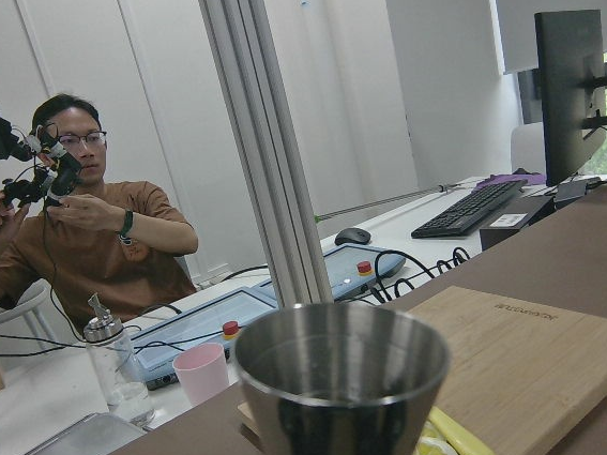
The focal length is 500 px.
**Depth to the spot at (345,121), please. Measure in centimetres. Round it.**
The spot at (345,121) sits about 270 centimetres away.

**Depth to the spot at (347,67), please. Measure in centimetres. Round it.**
The spot at (347,67) sits about 259 centimetres away.

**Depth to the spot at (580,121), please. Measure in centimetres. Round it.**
The spot at (580,121) sits about 106 centimetres away.

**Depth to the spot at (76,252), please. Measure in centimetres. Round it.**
The spot at (76,252) sits about 138 centimetres away.

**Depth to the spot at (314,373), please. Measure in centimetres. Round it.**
The spot at (314,373) sits about 14 centimetres away.

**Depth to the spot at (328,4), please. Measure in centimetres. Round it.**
The spot at (328,4) sits about 255 centimetres away.

